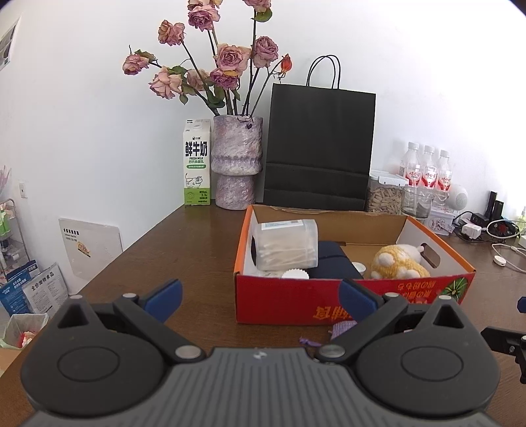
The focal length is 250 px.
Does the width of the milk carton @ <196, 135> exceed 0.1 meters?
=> no
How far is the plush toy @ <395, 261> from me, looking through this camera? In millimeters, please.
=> 309 millimeters
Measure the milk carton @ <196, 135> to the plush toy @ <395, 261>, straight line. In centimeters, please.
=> 53.9 centimeters
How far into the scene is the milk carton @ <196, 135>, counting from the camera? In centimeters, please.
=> 59.9 centimeters
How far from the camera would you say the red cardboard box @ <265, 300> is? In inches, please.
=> 9.8 inches
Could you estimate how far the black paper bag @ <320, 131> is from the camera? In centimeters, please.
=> 54.5 centimeters
